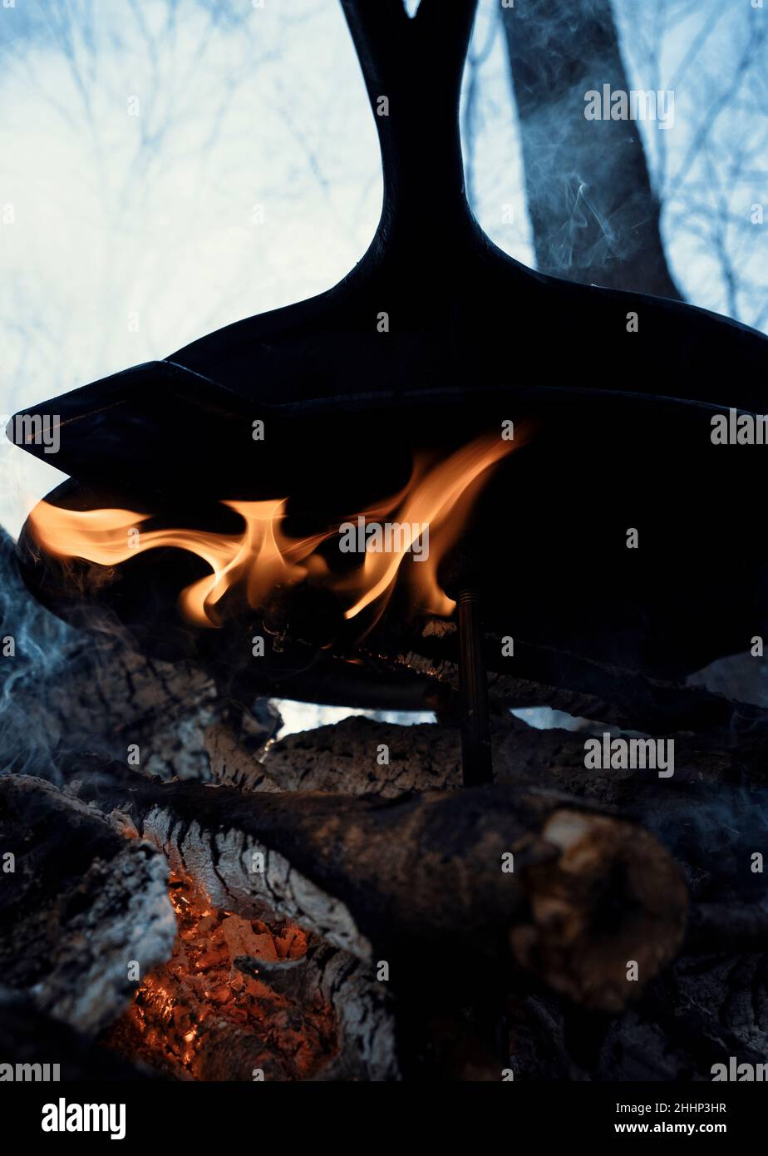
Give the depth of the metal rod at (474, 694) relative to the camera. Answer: about 13.9in
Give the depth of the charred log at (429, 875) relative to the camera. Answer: about 9.7in
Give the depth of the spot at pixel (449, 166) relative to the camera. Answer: about 12.5in
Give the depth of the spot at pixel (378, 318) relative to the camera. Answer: about 14.0in
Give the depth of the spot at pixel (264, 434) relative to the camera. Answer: about 12.0in
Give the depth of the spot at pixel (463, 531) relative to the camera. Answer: about 14.5in
